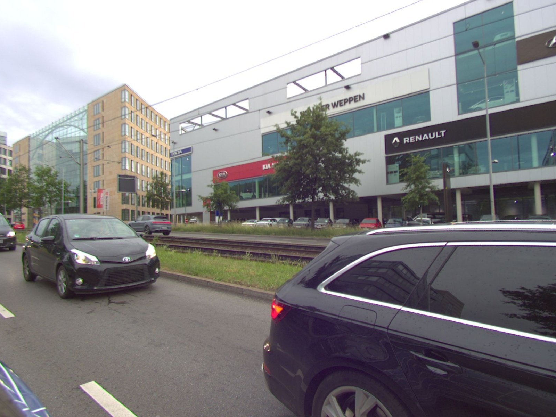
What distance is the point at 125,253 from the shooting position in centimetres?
657

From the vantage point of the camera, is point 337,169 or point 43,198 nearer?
point 337,169

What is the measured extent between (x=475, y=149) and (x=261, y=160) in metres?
26.3

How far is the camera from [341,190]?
2913 cm

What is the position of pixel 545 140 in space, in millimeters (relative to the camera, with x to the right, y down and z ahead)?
(21632, -5310, 27611)

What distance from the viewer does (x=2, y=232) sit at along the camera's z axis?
14822mm

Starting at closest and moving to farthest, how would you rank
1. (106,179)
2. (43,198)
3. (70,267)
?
(70,267) → (43,198) → (106,179)

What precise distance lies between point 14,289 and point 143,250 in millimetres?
2753

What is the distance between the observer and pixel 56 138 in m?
25.7

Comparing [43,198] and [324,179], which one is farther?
[43,198]

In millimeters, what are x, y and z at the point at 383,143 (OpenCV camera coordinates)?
(11145, -6713, 36417)

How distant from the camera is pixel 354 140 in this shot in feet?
127

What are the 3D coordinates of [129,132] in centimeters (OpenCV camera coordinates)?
(-3107, -1540, 7311)

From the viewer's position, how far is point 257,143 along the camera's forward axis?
4837 cm

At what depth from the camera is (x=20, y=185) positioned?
7778 centimetres

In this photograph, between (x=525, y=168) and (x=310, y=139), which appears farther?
(x=525, y=168)

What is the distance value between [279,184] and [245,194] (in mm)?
35059

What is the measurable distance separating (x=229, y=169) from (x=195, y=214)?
14833 millimetres

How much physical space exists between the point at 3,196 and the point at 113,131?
92.5ft

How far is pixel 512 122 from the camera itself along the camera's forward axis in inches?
1138

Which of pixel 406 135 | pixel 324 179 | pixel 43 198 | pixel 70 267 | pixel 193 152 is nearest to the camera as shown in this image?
pixel 70 267

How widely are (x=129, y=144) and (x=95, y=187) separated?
13.9 m

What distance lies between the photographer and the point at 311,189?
28.6 metres
